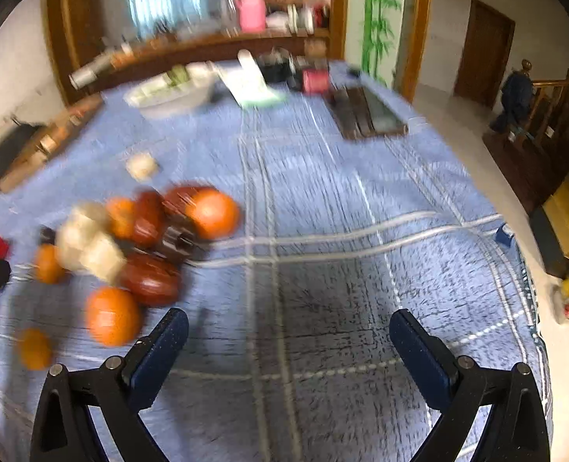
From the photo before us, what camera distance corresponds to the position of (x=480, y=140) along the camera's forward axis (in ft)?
6.053

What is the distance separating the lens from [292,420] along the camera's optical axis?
0.089m

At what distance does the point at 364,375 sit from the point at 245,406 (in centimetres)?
6.2

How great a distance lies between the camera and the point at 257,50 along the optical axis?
58.2cm

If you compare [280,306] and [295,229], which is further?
[295,229]

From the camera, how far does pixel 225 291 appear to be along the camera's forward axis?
5.37 inches

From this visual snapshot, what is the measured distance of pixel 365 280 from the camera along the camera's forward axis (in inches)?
5.37

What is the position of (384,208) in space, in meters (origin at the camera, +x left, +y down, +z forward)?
(-0.068, -0.015, 0.153)

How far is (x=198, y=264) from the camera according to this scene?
14.9 centimetres

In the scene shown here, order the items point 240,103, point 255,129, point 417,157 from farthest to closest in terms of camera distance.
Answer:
point 240,103 > point 255,129 > point 417,157

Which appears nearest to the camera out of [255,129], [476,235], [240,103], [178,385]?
[178,385]

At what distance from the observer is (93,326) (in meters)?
0.093

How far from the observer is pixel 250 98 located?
28.8cm

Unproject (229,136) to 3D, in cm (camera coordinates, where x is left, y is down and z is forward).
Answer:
(6.1, -10.5, 24.7)

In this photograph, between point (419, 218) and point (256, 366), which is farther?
point (419, 218)

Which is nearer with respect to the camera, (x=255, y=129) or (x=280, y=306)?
(x=280, y=306)

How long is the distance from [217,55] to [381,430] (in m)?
0.877

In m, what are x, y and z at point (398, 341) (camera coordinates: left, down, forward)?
(-0.051, 0.049, 0.090)

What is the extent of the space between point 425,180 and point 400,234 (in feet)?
0.249

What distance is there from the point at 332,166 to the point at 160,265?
5.50 inches

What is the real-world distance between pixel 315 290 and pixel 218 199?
8.1cm

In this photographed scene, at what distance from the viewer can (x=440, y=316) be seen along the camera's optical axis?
108mm
